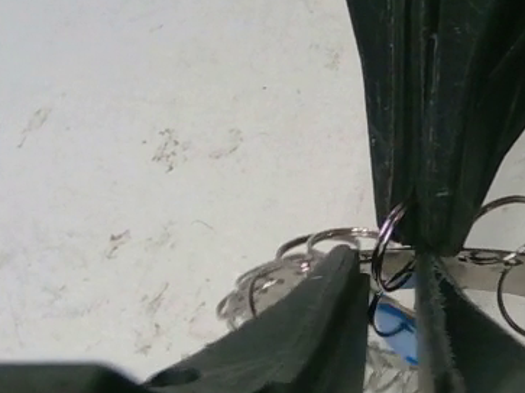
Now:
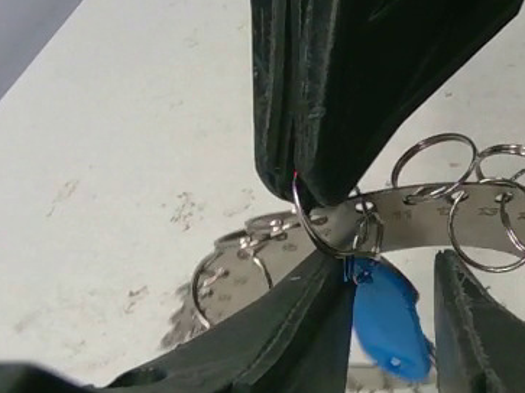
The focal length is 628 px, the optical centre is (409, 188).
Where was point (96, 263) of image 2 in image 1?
[73, 202]
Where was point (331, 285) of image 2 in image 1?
on the gripper
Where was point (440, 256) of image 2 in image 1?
moved
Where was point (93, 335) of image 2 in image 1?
[74, 280]
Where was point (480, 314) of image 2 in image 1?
on the gripper
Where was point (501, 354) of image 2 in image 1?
on the gripper
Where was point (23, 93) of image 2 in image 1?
out of view
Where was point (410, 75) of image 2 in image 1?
moved
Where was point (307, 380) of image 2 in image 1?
on the gripper
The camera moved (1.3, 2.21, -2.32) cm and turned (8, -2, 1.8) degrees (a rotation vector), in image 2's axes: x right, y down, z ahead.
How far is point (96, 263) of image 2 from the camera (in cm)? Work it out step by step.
Match in image 1: (73, 202)
Lens distortion: small
Corrected for the turn = (73, 202) rotated by (-8, 2, -1.8) degrees = (98, 300)
Disparity in y = 300 − 263 = 37 px
Pixels from centre = 300 − 188 = 112 px
Depth = (focal length × move down − pixels from centre × move ahead) ÷ disparity = (628 × 2.21 − 112 × (-2.32)) ÷ 37 = (1387.88 − (-259.84)) ÷ 37 = 1647.72 ÷ 37 = 44.5 cm
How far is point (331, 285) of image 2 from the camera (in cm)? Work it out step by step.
Match in image 1: it moves with the camera, so can't triangulate
Depth by eye ≈ 12.2 cm
